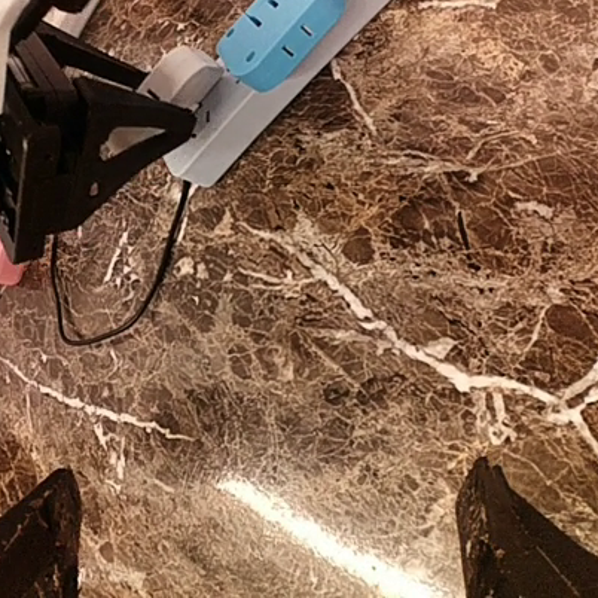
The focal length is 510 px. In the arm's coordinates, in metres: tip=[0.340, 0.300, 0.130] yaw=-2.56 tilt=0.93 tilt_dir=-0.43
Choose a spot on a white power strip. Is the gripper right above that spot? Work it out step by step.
White power strip: pixel (237, 113)
Where the gripper would land: (441, 442)
Gap right in the image ≈ -0.081 m
Gap up in the image ≈ 0.159 m
Image right, in the arm's axes = (cos(yaw), sin(yaw)) = (cos(-2.56), sin(-2.56)) = (-0.836, -0.549)
Image up, in the arm's axes = (-sin(yaw), cos(yaw)) = (0.549, -0.836)
Move = gap right × image right + gap up × image up = -0.081 × (-0.836, -0.549) + 0.159 × (0.549, -0.836) = (0.155, -0.088) m
Goal = tip + move = (0.340, 0.300) + (0.155, -0.088) = (0.495, 0.212) m
Length of the move = √(0.155² + (-0.088)²) = 0.178 m
Lined up (within 0.02 m)? 0.178 ≥ 0.02, so no
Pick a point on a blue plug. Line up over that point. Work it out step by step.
Blue plug: pixel (299, 9)
Where the gripper would land: (441, 442)
Gap right in the image ≈ -0.026 m
Gap up in the image ≈ 0.182 m
Image right, in the arm's axes = (cos(yaw), sin(yaw)) = (cos(-2.56), sin(-2.56)) = (-0.836, -0.549)
Image up, in the arm's axes = (-sin(yaw), cos(yaw)) = (0.549, -0.836)
Move = gap right × image right + gap up × image up = -0.026 × (-0.836, -0.549) + 0.182 × (0.549, -0.836) = (0.122, -0.138) m
Goal = tip + move = (0.340, 0.300) + (0.122, -0.138) = (0.462, 0.162) m
Length of the move = √(0.122² + (-0.138)²) = 0.184 m
Already lined up (within 0.02 m)? 0.184 ≥ 0.02, so no
